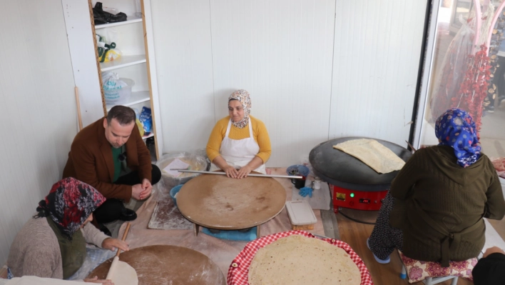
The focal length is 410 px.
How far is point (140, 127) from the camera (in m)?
4.01
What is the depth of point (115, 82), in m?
3.82
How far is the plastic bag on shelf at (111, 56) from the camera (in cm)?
390.2
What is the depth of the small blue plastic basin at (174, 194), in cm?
350.4
